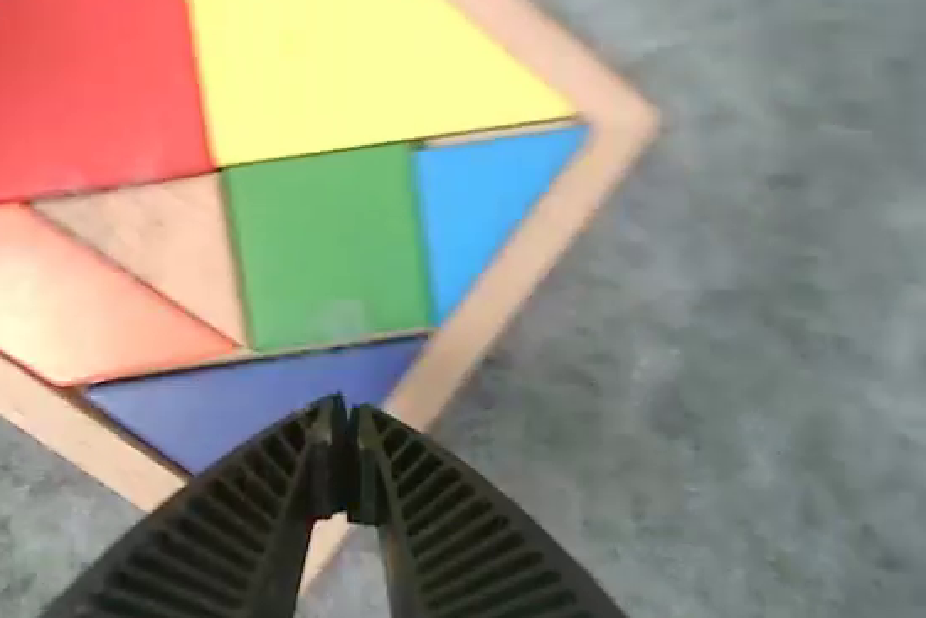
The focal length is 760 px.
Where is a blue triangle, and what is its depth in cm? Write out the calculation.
Pixel: (478, 189)
Edges: (418, 151), (513, 226)
Span in pixels = √((513 - 418)² + (226 - 151)²) = 121 px
Actual span ≈ 2.3 cm
Distance from the camera = focal length · actual span / span in pixels = 760 · 2.3 / 121 = 14.4 cm
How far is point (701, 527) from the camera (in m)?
0.16
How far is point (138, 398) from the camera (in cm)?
14.6
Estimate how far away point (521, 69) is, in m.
0.14
